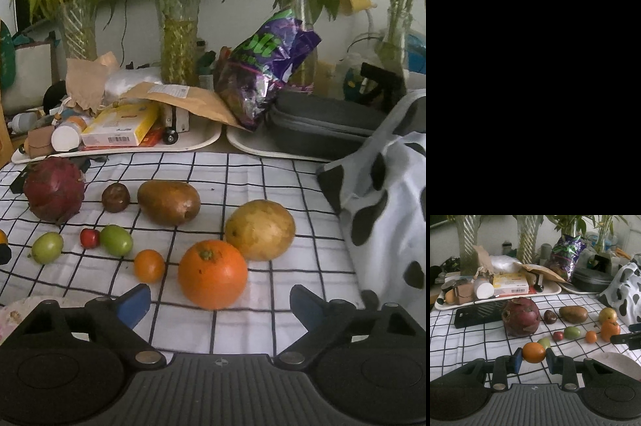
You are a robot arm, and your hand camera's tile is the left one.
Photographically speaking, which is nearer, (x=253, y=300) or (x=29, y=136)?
(x=253, y=300)

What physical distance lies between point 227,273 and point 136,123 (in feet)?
0.975

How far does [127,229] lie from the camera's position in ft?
0.808

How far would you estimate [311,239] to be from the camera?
0.230m

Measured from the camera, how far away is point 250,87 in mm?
334

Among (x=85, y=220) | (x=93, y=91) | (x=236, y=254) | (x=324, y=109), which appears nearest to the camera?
(x=236, y=254)

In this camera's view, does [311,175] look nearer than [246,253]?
No

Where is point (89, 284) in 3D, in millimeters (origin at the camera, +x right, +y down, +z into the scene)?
(-115, 64, 198)

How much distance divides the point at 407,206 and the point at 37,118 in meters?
1.053

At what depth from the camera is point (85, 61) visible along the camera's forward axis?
0.362 metres

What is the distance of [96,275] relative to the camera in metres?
0.206

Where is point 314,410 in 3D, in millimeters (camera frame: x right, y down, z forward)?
(20, 39, 34)

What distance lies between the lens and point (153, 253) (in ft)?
0.654

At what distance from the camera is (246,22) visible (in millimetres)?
699

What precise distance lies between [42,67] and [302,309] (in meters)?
1.099

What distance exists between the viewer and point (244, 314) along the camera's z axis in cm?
17.8

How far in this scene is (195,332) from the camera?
168mm

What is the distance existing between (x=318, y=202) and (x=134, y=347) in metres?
0.261

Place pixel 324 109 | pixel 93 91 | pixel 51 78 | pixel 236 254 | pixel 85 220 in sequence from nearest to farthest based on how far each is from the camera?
pixel 236 254 < pixel 85 220 < pixel 324 109 < pixel 93 91 < pixel 51 78

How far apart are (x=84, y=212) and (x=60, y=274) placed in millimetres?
87

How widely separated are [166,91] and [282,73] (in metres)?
0.178

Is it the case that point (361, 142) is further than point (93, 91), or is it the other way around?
point (93, 91)

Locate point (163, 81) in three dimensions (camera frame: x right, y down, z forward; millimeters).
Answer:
(-97, -253, 416)
